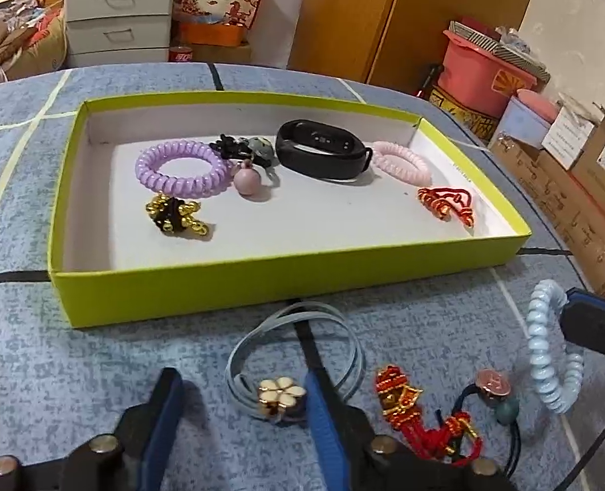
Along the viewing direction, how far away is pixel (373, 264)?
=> 15.1 cm
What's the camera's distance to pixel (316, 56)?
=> 135.0 cm
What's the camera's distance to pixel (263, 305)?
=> 14.7 cm
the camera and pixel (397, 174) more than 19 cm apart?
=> yes
